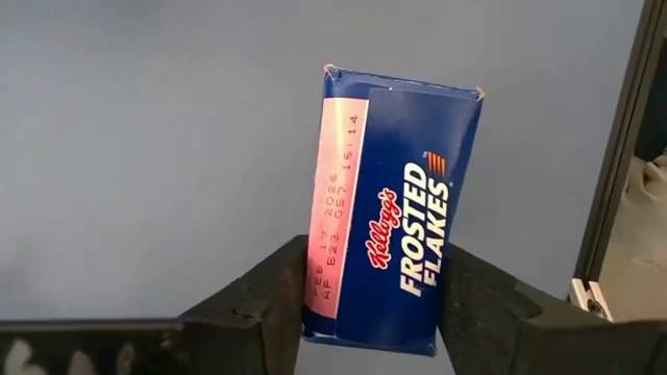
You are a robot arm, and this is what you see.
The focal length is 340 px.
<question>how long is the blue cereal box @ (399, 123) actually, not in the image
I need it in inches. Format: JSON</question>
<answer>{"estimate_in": 2.7}</answer>
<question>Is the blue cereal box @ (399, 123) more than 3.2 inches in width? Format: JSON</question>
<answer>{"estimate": false}</answer>
